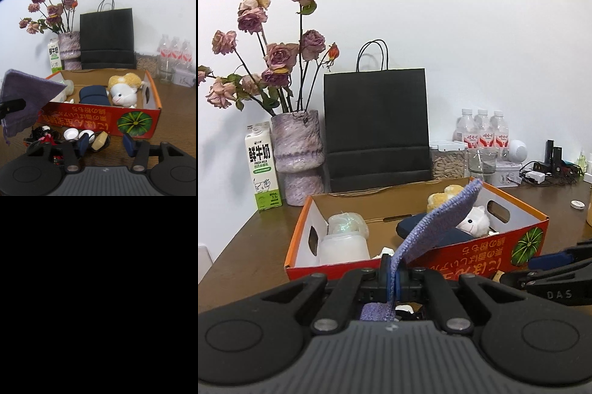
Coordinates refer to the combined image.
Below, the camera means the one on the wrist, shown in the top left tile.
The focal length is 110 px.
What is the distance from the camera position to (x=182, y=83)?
1.306 feet

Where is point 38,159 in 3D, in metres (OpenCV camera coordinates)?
(-0.039, 0.038, 0.056)

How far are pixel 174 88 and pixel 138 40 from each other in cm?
31.0

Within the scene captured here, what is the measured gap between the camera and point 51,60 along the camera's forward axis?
24.09 inches

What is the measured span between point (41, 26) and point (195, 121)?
758mm

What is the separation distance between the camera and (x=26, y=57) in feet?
2.640

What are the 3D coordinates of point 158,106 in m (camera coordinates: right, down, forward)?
(0.095, 0.011, 0.159)

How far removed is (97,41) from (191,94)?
1.529ft

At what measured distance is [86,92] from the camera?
28.0cm

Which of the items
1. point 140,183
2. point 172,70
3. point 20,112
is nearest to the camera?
point 140,183

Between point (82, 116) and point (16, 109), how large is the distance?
0.118m

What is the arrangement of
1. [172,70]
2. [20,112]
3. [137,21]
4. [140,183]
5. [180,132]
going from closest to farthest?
[140,183] < [20,112] < [180,132] < [172,70] < [137,21]

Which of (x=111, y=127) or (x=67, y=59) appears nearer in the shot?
(x=111, y=127)

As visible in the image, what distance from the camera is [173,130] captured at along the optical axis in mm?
196

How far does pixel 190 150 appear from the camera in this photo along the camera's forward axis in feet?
0.466

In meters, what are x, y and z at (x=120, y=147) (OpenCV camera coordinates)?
(0.040, 0.087, 0.182)

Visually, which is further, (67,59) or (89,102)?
(67,59)

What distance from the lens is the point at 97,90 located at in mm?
289

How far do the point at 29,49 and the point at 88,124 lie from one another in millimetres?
923

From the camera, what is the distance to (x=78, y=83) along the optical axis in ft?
1.434

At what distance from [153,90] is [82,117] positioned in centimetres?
15.4

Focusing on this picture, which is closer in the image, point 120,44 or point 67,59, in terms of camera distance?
point 120,44

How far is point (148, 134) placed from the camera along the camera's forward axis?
7.08 inches
